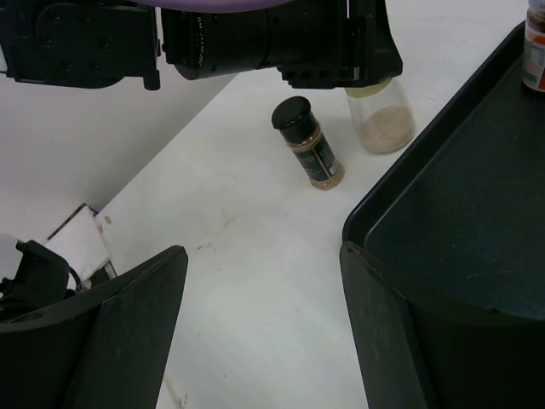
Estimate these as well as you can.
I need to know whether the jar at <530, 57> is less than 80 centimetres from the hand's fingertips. Yes
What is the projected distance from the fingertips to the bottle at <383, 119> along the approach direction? 20.2 centimetres
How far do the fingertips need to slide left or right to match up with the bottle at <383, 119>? 11.7 centimetres right
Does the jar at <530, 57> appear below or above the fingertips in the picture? Above
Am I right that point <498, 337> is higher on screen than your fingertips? No
